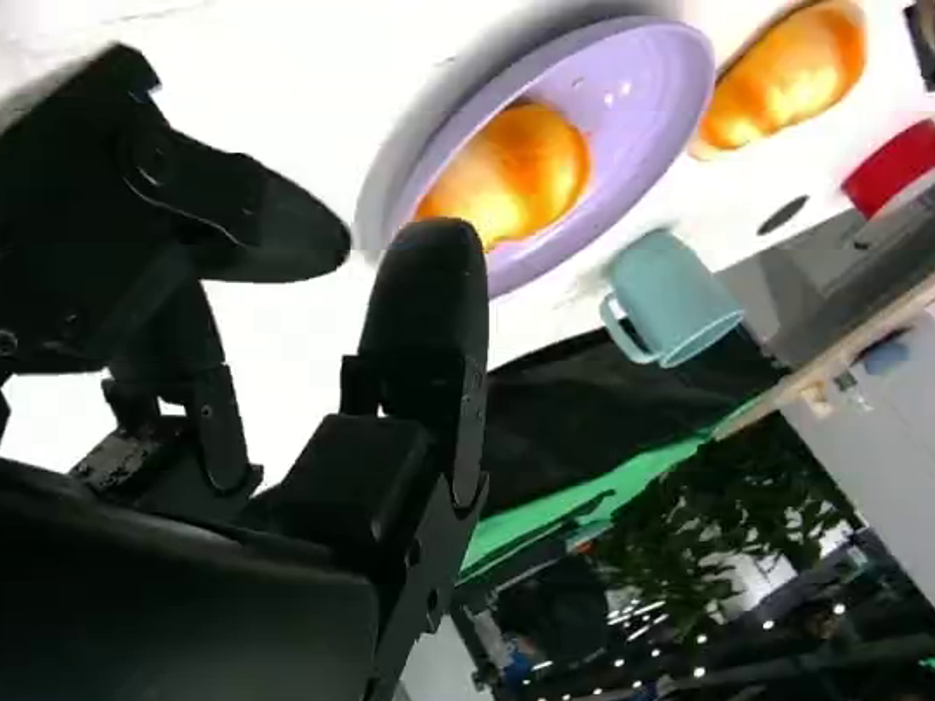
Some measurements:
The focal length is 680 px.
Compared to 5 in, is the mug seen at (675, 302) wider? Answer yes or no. No
